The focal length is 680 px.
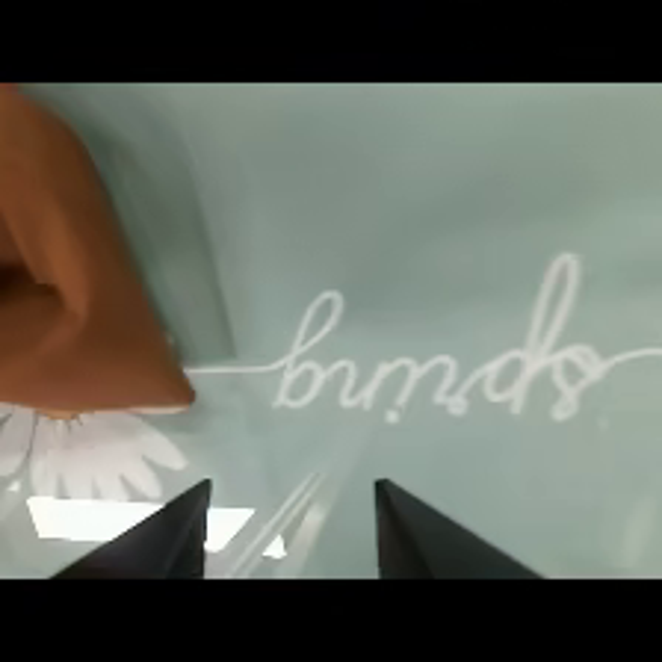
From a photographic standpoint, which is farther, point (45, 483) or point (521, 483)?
point (45, 483)

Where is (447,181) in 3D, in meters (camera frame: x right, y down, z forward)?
(0.043, -0.050, 0.183)

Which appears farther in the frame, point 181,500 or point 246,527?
point 246,527

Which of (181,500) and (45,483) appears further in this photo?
(45,483)

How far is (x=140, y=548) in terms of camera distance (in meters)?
0.142

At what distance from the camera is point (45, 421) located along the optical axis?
0.953 feet

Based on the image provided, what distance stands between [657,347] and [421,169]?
7.9 cm

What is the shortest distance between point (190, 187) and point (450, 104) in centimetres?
8.7

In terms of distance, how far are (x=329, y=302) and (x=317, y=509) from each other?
0.080 meters

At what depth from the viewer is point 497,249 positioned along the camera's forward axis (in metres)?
0.184

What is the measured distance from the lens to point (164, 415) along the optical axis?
0.263 metres

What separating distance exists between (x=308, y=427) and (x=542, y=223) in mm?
101

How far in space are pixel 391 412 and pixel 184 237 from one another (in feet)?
0.299

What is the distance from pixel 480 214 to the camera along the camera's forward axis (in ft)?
0.598

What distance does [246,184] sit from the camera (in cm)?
21.1

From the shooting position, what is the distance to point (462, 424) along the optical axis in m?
0.208

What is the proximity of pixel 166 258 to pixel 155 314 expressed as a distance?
0.075 feet

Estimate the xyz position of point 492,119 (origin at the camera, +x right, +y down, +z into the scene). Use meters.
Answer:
(0.052, -0.063, 0.173)

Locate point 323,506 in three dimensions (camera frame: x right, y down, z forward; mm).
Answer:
(13, 51, 246)

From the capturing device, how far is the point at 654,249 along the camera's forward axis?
0.174 meters

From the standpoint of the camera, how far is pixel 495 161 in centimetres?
17.6
